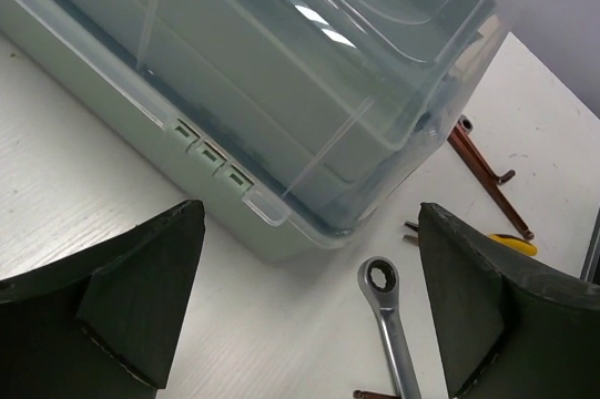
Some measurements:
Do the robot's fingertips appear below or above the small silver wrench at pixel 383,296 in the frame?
Above.
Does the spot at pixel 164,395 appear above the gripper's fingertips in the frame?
No.
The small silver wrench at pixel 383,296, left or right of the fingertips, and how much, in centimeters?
5.4 cm to the right.
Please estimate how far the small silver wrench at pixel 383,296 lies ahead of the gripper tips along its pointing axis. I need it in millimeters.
63 mm.
